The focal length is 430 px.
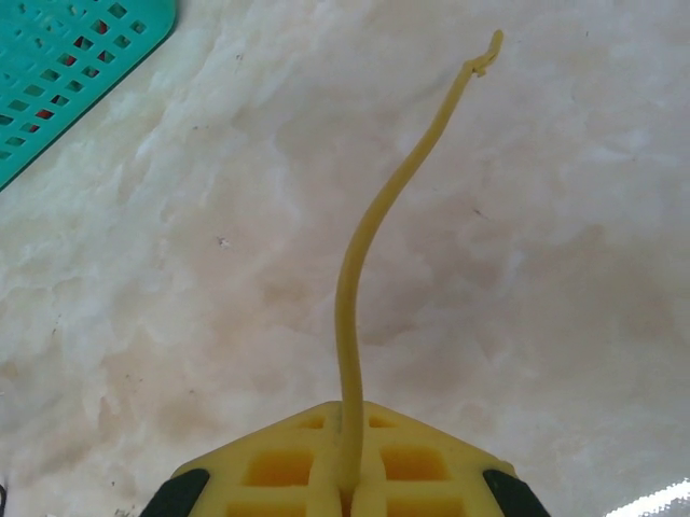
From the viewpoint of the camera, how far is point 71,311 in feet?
0.677

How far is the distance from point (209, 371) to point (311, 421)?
0.364 ft

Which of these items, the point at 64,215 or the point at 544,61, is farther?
the point at 64,215

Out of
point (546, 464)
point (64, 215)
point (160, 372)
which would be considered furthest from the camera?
point (64, 215)

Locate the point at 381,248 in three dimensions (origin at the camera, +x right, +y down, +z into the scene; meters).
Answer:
(0.014, -0.006, 0.164)

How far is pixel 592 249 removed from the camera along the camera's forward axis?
0.142 metres

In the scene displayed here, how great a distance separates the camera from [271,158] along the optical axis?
0.185 m

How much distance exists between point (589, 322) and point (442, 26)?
0.415 feet

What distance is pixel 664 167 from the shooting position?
0.139 m

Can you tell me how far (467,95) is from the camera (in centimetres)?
16.3

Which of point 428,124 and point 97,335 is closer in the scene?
point 428,124

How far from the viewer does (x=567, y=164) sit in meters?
0.148

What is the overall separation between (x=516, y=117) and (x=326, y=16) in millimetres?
97

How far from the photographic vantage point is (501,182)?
0.505 feet

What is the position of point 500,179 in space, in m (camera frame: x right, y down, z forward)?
(0.057, -0.031, 0.154)

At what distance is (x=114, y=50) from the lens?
0.642 ft

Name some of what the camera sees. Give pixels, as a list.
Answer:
- yellow cable (372, 226)

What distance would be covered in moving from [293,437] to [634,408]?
0.117 m
